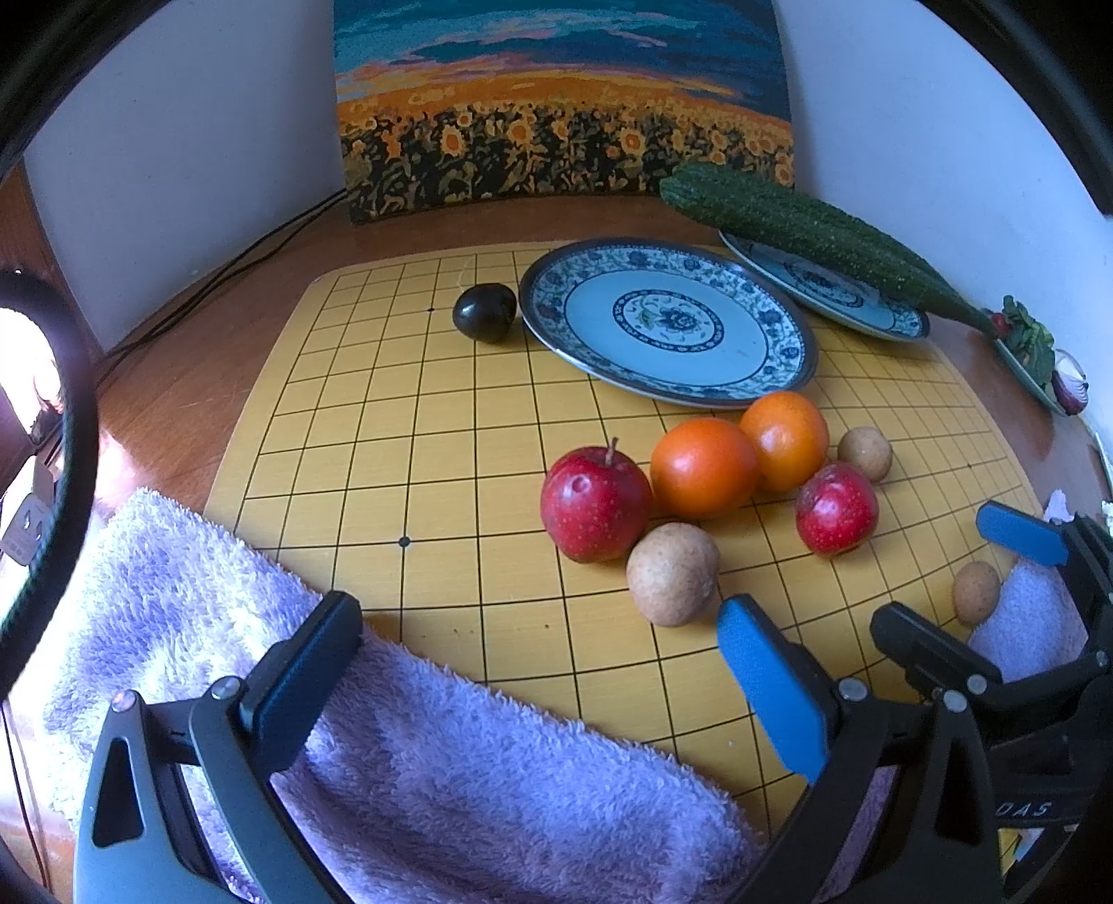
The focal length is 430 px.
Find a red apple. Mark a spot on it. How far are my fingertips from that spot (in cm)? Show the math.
Where the fingertips would meet: pixel (537, 585), depth ~ 13.1 cm
Red apple: pixel (597, 497), depth ~ 10.5 cm
Ahead = object depth - fingertip depth = 10.5 - 13.1 = -2.6 cm
Right of the fingertips ~ 1.5 cm
Down from the fingertips ~ -2.9 cm
Distance = sqrt(ahead**2 + right**2 + down**2) = sqrt((-2.6)**2 + 1.5**2 + (-2.9)**2) = 4.2 cm
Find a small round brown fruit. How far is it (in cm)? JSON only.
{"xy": [674, 563], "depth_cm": 9.7}
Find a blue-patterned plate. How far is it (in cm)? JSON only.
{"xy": [666, 321], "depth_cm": 19.2}
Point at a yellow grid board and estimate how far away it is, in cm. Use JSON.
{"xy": [388, 456], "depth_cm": 14.9}
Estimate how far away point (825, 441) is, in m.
0.120
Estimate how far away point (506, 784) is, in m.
0.081
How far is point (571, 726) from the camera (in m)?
0.090
